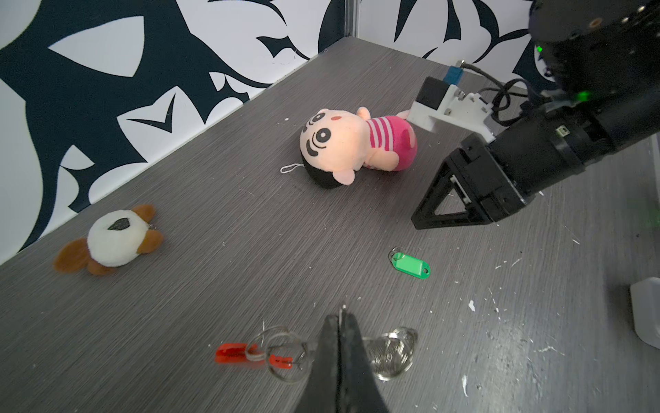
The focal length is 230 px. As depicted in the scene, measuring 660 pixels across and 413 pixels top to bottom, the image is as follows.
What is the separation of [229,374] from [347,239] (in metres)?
0.19

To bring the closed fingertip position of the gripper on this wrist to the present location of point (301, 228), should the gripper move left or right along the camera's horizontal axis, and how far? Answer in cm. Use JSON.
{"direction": "left", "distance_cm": 5.1}

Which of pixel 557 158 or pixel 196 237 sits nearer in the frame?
pixel 557 158

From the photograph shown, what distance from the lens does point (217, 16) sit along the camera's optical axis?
0.42 metres

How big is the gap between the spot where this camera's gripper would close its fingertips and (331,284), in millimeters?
199

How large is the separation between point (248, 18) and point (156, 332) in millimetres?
532

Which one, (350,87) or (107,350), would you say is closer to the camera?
(107,350)

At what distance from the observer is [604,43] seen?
0.377ft

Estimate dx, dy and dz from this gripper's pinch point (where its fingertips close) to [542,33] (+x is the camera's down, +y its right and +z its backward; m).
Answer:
(-0.138, 0.117, -0.038)

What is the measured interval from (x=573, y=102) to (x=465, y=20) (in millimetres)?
562

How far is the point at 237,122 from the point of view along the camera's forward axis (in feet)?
1.54

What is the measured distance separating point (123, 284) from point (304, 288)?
0.23 metres

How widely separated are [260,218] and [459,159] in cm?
26.7

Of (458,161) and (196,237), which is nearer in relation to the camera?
(458,161)

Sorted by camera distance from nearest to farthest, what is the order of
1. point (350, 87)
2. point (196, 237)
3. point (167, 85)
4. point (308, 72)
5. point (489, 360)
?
point (489, 360)
point (196, 237)
point (167, 85)
point (350, 87)
point (308, 72)

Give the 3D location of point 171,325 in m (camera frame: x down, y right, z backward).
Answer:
(0.136, -0.191, -0.262)

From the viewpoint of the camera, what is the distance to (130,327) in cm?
26.1

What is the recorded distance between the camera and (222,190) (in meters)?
0.37

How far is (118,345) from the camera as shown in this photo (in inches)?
9.89

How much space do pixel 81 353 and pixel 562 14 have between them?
1.592ft

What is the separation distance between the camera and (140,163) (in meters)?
0.42

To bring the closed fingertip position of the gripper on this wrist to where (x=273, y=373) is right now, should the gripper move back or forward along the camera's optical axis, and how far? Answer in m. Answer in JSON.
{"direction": "forward", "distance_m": 0.142}

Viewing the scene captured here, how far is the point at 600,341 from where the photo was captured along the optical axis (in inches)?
9.94

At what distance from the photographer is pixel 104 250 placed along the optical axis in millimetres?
279

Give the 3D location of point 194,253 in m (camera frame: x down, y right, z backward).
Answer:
(0.070, -0.194, -0.310)

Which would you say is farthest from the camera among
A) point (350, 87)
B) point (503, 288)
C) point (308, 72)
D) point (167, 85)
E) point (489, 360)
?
point (308, 72)

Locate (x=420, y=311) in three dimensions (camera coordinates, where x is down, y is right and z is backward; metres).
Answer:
(0.125, 0.096, -0.270)
